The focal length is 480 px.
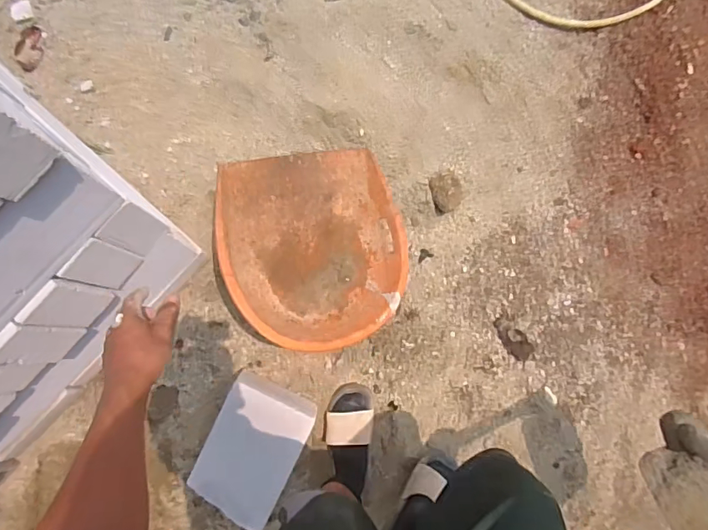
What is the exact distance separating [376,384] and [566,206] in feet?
2.377

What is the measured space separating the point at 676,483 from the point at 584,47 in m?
1.168

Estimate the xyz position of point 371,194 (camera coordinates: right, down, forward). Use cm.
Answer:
(3.7, -16.6, 114.2)

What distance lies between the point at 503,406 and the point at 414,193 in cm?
57.3

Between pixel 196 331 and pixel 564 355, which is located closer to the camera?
pixel 196 331

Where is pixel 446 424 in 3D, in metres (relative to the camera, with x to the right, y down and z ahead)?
(0.212, 0.373, 1.174)

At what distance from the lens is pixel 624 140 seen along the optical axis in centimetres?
141.7

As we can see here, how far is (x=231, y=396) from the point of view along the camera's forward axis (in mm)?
1066

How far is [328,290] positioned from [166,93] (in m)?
0.658

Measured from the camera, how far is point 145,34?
4.027ft

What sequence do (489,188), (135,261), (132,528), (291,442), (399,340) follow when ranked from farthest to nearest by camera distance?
(489,188), (399,340), (291,442), (135,261), (132,528)

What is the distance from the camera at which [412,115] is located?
1.261 meters

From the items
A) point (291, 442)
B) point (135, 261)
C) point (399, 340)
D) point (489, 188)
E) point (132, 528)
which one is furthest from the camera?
point (489, 188)

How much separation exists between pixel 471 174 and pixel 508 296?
338 mm

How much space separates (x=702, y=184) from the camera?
4.720ft

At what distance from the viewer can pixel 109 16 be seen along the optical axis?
4.048 ft

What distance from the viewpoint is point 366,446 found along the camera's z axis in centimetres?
116.1

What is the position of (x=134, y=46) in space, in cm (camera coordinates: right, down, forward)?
(-58.7, -58.6, 122.5)

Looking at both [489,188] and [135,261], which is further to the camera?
[489,188]

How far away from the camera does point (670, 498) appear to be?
0.914 m

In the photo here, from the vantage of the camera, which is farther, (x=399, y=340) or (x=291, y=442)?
(x=399, y=340)

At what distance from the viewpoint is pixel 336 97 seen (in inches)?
47.60

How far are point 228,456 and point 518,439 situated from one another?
0.693 m
